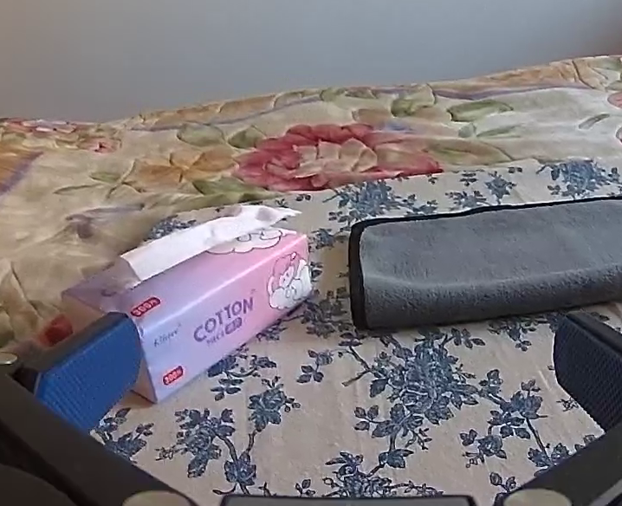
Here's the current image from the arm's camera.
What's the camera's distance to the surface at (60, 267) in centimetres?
Approximately 62.2 centimeters
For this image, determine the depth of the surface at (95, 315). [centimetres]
Approximately 38.9 centimeters
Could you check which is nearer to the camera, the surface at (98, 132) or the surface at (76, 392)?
The surface at (76, 392)
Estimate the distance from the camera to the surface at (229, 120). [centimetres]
Approximately 103.3 centimeters
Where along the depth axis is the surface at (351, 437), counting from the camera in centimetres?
Approximately 34.4 centimeters
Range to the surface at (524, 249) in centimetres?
Approximately 50.2 centimeters
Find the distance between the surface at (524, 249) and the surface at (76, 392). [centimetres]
Approximately 44.4 centimeters
